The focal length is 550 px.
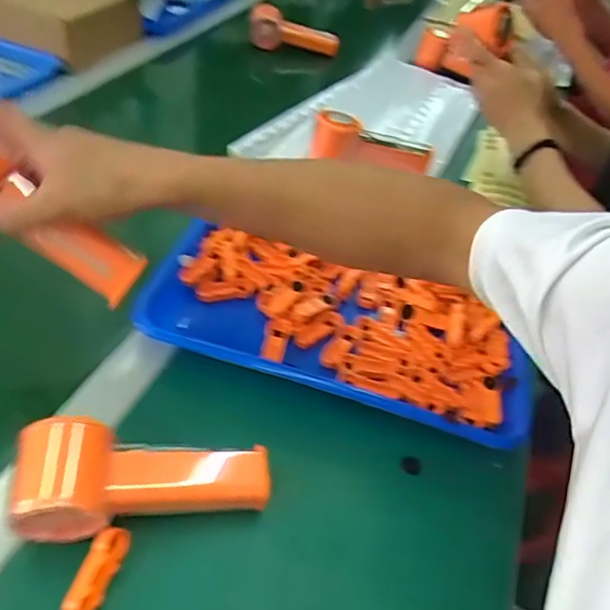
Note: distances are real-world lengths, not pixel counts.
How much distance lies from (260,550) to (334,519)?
0.181ft

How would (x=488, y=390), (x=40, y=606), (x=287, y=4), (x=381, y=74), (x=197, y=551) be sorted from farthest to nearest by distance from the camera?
1. (x=287, y=4)
2. (x=381, y=74)
3. (x=488, y=390)
4. (x=197, y=551)
5. (x=40, y=606)

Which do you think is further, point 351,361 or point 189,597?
point 351,361

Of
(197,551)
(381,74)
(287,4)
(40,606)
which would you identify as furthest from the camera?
(287,4)

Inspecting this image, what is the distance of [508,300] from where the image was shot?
1.024 feet

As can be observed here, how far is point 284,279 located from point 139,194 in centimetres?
20.6

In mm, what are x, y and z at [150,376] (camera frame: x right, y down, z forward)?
(-134, 62, 473)

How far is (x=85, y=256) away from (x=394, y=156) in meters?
0.44

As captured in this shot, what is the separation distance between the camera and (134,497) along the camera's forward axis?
335 millimetres

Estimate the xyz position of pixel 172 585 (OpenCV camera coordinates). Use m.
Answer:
(-0.082, 0.173, 0.338)

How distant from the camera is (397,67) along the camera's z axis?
0.92m

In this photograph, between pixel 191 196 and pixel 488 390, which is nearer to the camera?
pixel 191 196

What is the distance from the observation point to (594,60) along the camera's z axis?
3.862 ft

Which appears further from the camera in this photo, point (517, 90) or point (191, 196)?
point (517, 90)

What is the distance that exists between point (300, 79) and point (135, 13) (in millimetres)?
318

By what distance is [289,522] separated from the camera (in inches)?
14.79

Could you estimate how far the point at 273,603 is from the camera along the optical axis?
1.151 feet

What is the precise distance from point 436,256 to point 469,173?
47.0cm

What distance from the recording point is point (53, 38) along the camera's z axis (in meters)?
0.70

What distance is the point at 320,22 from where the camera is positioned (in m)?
1.51

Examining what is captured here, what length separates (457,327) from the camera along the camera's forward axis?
0.51 m

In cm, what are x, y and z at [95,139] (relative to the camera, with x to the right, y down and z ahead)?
(-13.5, -10.6, 34.8)

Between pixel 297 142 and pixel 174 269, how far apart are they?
0.37 m
